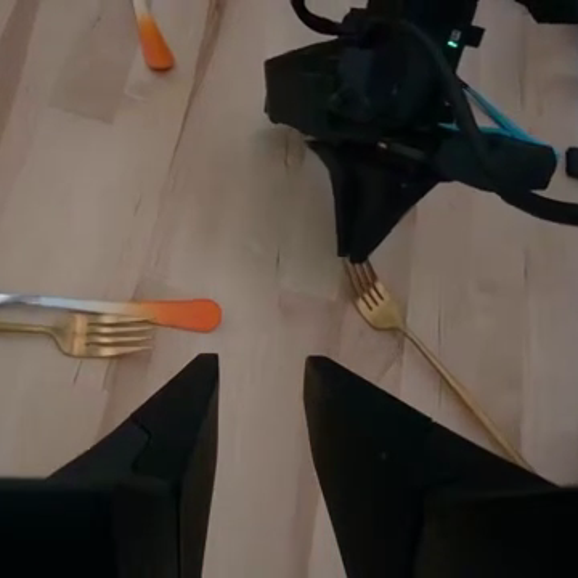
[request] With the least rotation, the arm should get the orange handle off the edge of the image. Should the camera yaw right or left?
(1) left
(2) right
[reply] (2)
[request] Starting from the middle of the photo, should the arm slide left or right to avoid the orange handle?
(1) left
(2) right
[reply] (2)
